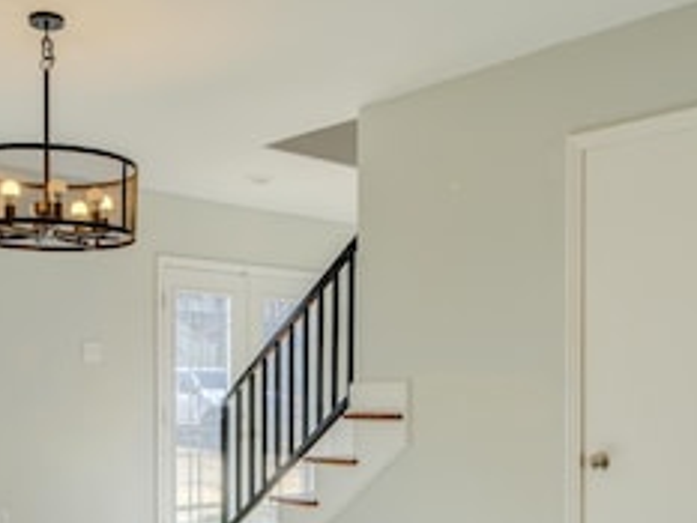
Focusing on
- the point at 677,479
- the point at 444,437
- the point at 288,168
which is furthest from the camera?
the point at 288,168

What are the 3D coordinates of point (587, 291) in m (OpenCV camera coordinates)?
(0.90, 0.13, 3.94)

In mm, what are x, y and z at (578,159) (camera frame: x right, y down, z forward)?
(868, -369, 4023)

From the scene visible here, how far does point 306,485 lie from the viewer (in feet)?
18.4

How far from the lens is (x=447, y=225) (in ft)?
14.6

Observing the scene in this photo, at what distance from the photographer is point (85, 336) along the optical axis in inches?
240

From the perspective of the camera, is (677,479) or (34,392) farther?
(34,392)

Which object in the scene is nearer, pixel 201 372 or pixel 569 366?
pixel 569 366

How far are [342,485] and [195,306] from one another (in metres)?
2.48

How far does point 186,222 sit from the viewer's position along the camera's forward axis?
22.3 ft

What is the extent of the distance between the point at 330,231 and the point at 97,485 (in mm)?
2871

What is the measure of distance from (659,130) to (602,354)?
0.83m

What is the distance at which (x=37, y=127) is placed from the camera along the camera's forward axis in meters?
5.23

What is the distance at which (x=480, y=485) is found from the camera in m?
4.19

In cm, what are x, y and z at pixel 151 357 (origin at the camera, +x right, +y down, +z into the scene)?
(-134, 64, 646)

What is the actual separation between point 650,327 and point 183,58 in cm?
214

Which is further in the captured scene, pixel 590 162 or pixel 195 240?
pixel 195 240

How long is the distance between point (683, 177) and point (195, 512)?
4.25m

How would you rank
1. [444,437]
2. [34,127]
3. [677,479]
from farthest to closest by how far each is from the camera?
[34,127] → [444,437] → [677,479]

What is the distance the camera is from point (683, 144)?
3751mm

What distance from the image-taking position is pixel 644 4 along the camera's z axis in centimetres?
379

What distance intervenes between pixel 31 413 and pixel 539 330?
3.26m

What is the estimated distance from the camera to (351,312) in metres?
5.18
